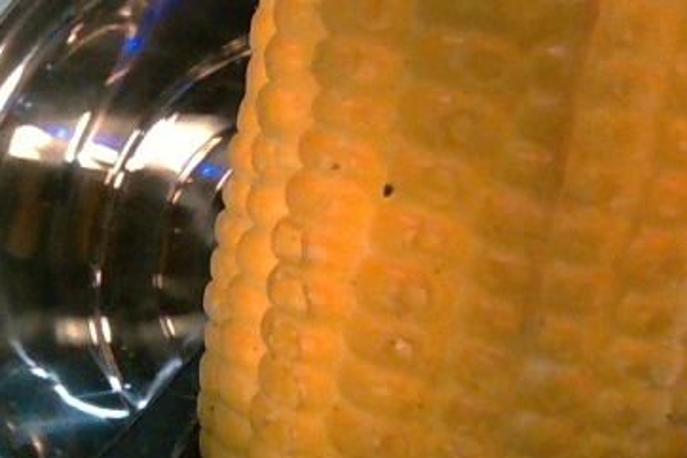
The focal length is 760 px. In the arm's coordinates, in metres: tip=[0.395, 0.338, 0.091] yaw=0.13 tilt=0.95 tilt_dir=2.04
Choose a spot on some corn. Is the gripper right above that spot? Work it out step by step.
Corn: at (496, 204)
Where the gripper would land: (401, 361)
Offset right in the picture ≈ 0.023 m
Offset up in the picture ≈ 0.006 m
Picture right, in the arm's axes = (cos(yaw), sin(yaw)) = (cos(0.13), sin(0.13)) = (0.992, 0.130)
Picture up, in the arm's axes = (-sin(yaw), cos(yaw)) = (-0.130, 0.992)
Move = offset right × picture right + offset up × picture up = 0.023 × (0.992, 0.130) + 0.006 × (-0.130, 0.992) = (0.022, 0.009) m
New position = tip + move = (0.395, 0.338) + (0.022, 0.009) = (0.417, 0.347) m
Distance to move = √(0.022² + 0.009²) = 0.024 m
Lined up (within 0.02 m)? 0.024 ≥ 0.02, so no
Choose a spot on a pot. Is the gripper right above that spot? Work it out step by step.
Pot: at (59, 238)
Where the gripper would land: (401, 361)
Offset right in the picture ≈ -0.227 m
Offset up in the picture ≈ 0.086 m
Picture right, in the arm's axes = (cos(yaw), sin(yaw)) = (cos(0.13), sin(0.13)) = (0.992, 0.130)
Picture up, in the arm's axes = (-sin(yaw), cos(yaw)) = (-0.130, 0.992)
Move = offset right × picture right + offset up × picture up = -0.227 × (0.992, 0.130) + 0.086 × (-0.130, 0.992) = (-0.236, 0.056) m
New position = tip + move = (0.395, 0.338) + (-0.236, 0.056) = (0.159, 0.394) m
Distance to move = √((-0.236)² + 0.056²) = 0.243 m
Lined up (within 0.02 m)? 0.243 ≥ 0.02, so no
